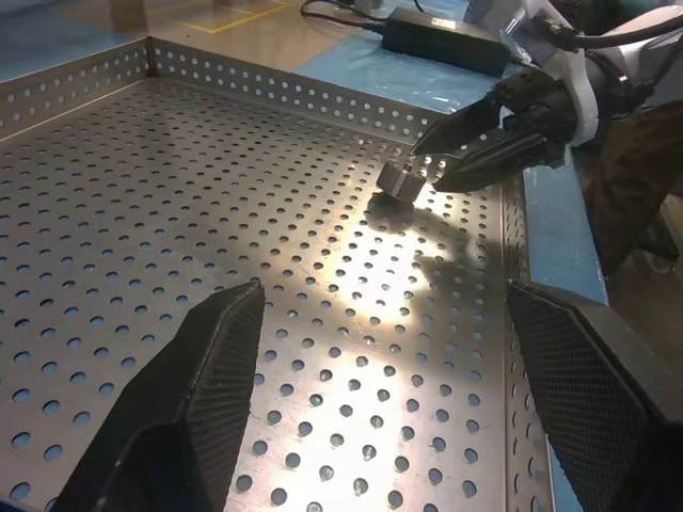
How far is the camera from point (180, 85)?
0.456m

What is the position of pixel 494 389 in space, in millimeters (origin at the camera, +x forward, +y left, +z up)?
(213, -78, -67)

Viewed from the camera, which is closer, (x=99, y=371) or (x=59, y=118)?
(x=99, y=371)

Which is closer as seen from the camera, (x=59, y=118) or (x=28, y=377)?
(x=28, y=377)

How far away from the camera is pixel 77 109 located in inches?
15.00

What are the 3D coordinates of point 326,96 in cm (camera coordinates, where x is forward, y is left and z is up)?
(42.7, 1.6, 16.7)

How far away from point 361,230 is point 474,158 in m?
0.092

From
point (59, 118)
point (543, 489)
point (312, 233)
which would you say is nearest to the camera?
point (543, 489)

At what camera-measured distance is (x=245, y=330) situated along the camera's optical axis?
0.089 meters

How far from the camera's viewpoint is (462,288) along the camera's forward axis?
0.887 ft

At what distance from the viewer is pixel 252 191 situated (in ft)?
1.055

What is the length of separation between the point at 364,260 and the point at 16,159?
0.885ft

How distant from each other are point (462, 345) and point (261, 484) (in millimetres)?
127

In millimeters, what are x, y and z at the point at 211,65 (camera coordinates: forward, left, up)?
(445, 140, 208)

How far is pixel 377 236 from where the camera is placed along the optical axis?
0.300 meters

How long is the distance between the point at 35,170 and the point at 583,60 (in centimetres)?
38.6

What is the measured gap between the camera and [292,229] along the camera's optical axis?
29.0 centimetres

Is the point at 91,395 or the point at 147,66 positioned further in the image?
the point at 147,66

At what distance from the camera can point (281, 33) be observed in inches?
26.79

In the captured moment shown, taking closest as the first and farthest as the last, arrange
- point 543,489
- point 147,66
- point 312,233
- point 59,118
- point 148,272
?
1. point 543,489
2. point 148,272
3. point 312,233
4. point 59,118
5. point 147,66

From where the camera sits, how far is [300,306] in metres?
0.237

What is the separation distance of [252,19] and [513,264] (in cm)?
66.8

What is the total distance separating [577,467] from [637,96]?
11.53 inches
